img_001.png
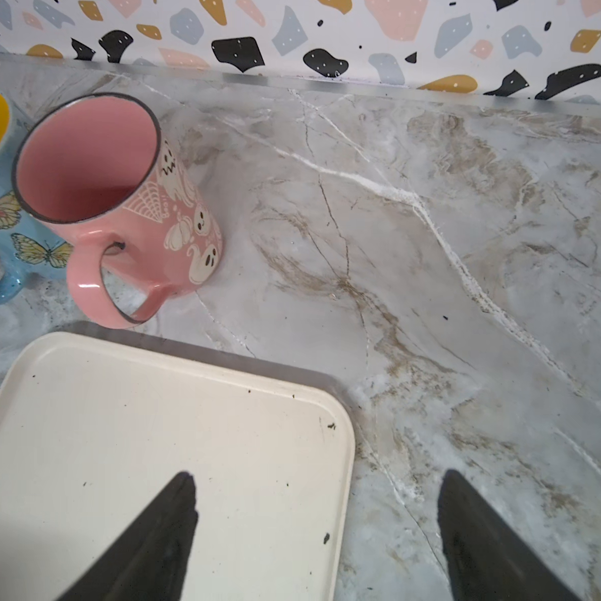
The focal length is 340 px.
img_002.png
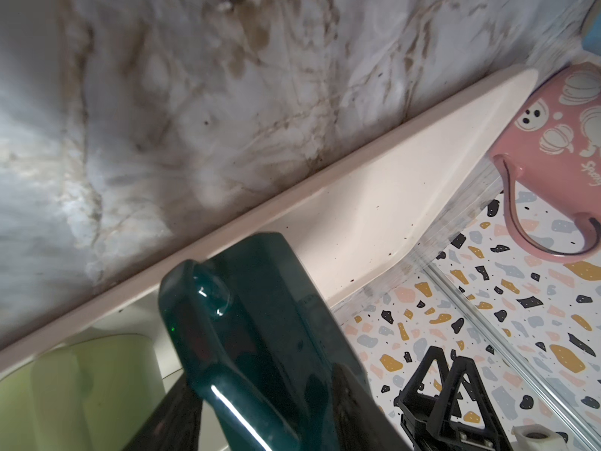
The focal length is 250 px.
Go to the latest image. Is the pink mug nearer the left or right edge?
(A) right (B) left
A
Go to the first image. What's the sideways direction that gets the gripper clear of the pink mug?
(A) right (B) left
A
